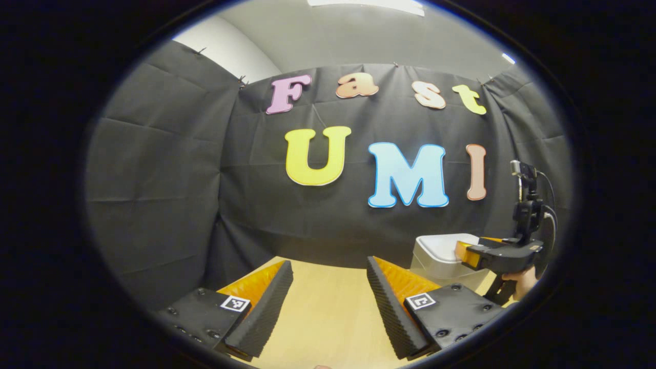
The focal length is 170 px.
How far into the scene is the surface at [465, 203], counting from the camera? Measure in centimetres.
66.7

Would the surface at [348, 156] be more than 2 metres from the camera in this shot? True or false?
false

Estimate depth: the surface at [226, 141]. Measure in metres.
0.946

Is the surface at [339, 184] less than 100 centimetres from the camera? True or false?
true

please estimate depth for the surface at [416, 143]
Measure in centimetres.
73.5

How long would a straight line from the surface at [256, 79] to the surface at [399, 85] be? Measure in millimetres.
1471

